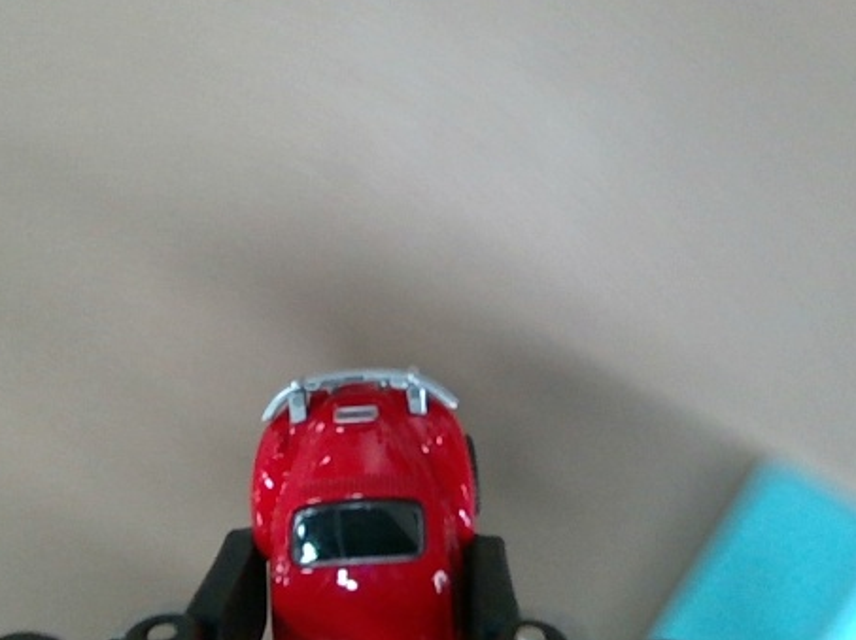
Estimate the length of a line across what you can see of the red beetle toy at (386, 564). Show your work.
Real span ≈ 3.6 cm
Edges: (271, 564), (462, 564)
Span in the image = 462 - 271 = 191 px
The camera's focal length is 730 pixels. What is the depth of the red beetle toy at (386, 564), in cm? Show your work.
Depth = focal length · real span / span in the image = 730 · 3.6 / 191 = 13.8 cm
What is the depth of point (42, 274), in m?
0.308
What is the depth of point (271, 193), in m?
0.301
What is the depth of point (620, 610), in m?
0.321
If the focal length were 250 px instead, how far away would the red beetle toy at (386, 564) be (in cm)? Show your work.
Depth = focal length · real span / span in the image = 250 · 3.6 / 191 = 4.7 cm
